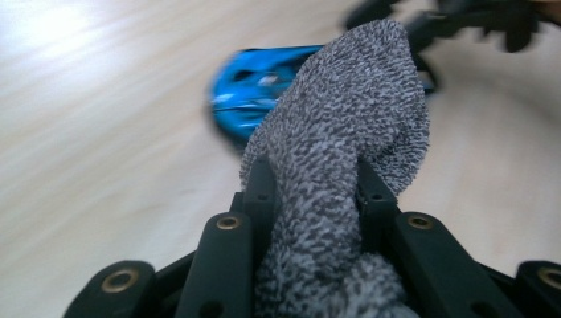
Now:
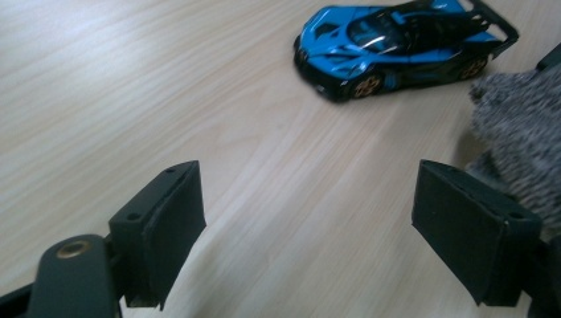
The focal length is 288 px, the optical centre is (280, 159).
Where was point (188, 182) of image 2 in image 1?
on the gripper
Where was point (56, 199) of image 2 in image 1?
out of view
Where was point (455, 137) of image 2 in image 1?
hidden
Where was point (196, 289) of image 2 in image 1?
out of view
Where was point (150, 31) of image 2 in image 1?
[43, 75]
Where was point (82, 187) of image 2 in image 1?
out of view
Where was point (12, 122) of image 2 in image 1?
out of view
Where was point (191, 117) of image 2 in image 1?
[77, 186]
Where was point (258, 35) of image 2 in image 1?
[173, 77]
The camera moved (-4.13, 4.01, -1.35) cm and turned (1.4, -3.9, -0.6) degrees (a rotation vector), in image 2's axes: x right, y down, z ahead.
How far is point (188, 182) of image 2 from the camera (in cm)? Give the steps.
Same point in image 1: it moves with the camera, so can't triangulate
Estimated depth ≈ 8.3 cm
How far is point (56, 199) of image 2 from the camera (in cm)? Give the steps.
Same point in image 1: out of view, so can't triangulate
Estimated depth ≈ 12.9 cm
